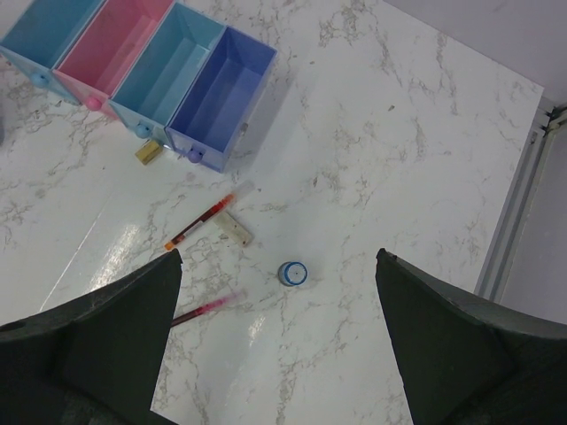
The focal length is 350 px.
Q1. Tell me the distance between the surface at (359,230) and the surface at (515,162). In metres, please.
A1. Roughly 0.288 m in a straight line.

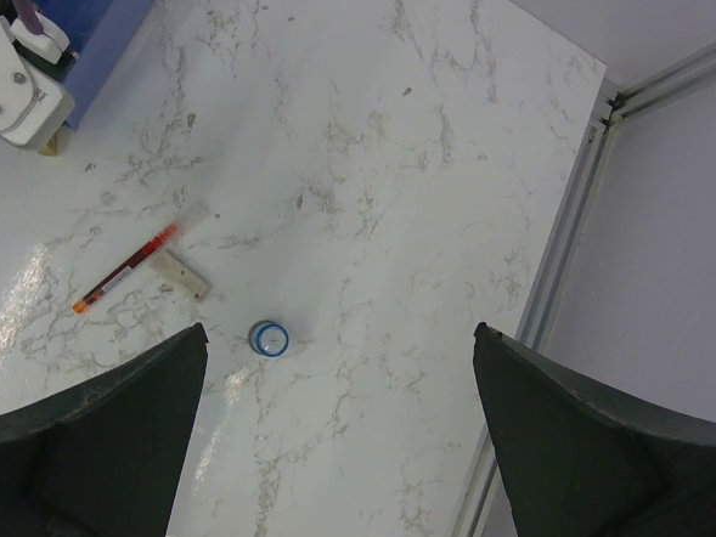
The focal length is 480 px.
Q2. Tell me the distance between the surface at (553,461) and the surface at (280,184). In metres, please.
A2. Roughly 0.412 m in a straight line.

